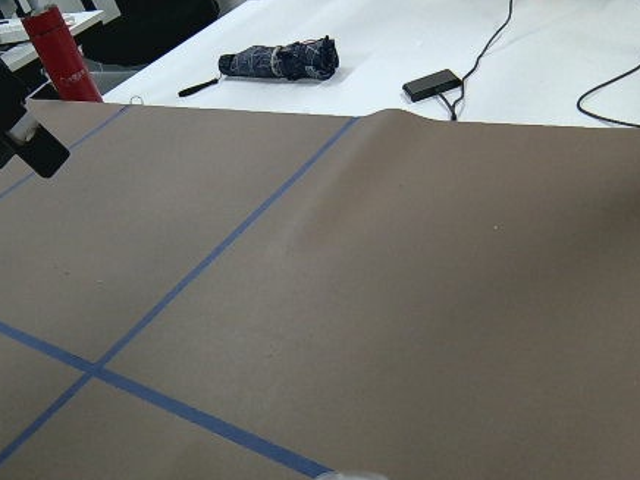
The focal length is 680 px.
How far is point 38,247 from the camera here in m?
0.72

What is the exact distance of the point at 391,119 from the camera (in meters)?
0.73

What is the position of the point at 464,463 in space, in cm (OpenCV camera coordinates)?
(8.1, 12.5, 37.5)

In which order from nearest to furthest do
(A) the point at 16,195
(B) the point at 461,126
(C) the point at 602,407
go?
(C) the point at 602,407, (B) the point at 461,126, (A) the point at 16,195

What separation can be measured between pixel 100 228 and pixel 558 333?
48.3 cm

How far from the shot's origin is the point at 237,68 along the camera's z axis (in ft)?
4.10

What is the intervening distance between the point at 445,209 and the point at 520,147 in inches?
4.11

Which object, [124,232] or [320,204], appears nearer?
[320,204]

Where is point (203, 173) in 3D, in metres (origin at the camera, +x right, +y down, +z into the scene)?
(-0.129, -0.073, 0.751)

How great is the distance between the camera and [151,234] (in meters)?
0.68

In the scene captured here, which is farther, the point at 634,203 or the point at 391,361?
the point at 634,203

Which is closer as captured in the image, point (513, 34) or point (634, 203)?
point (634, 203)

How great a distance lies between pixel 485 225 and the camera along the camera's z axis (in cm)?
54.4

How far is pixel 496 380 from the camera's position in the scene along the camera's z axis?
0.42 m

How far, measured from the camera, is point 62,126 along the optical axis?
1.00m

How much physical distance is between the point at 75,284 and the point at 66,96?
633 millimetres

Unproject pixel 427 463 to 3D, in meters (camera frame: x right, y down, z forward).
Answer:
(0.061, 0.127, 0.381)

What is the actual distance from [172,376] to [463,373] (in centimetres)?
21.3

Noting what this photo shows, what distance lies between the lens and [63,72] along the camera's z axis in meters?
1.14

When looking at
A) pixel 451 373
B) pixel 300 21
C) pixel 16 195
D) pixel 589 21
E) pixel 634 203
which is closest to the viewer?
pixel 451 373

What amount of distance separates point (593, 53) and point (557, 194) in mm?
502

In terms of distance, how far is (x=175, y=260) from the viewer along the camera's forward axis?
24.63 inches

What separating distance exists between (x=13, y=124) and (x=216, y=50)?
1.08 m
